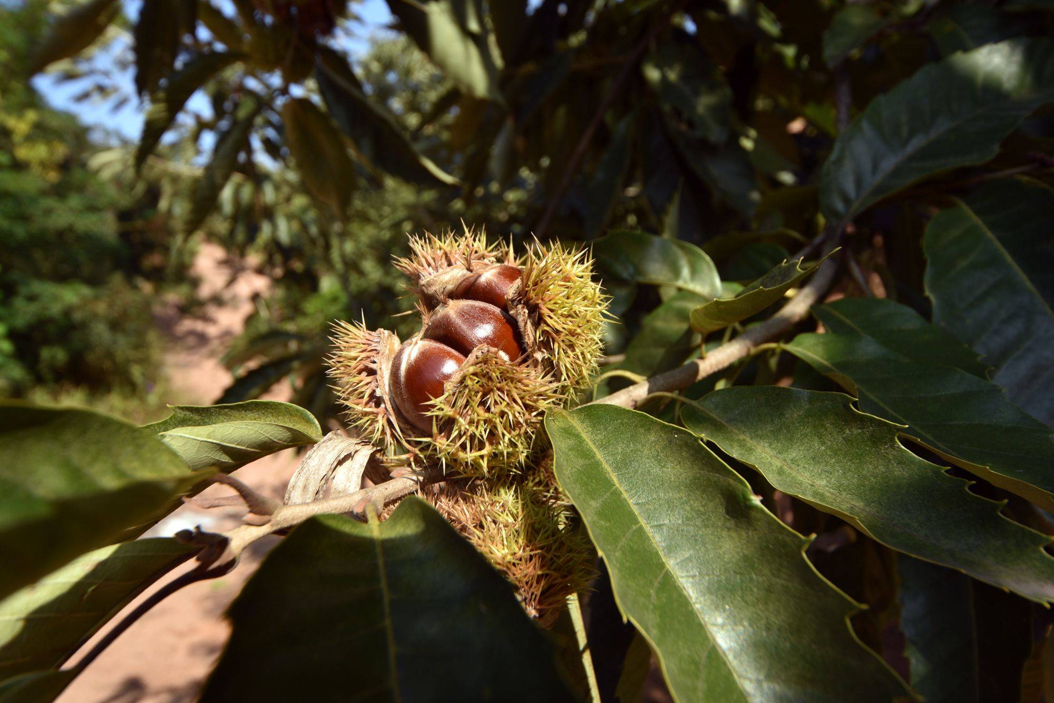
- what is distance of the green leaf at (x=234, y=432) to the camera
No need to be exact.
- Its depth is about 161mm.
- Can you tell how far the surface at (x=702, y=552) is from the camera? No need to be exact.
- About 142mm.
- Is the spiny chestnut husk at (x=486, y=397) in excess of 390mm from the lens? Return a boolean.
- false
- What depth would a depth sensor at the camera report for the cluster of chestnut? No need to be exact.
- Close to 182mm.
